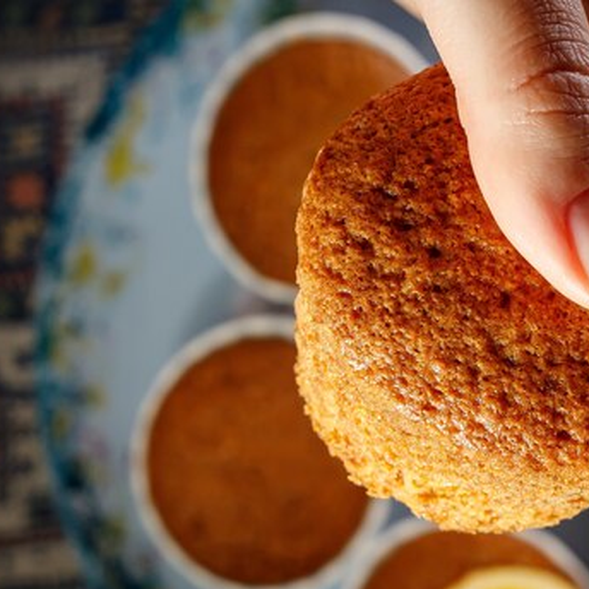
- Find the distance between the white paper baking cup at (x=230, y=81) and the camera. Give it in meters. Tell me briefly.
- 0.366 m.
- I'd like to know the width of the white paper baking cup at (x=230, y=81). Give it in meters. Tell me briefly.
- About 0.060 m.
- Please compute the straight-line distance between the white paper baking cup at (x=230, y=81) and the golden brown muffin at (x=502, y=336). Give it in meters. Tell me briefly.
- About 0.166 m, straight-line.
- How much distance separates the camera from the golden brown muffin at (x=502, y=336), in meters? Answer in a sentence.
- I'd estimate 0.223 m.
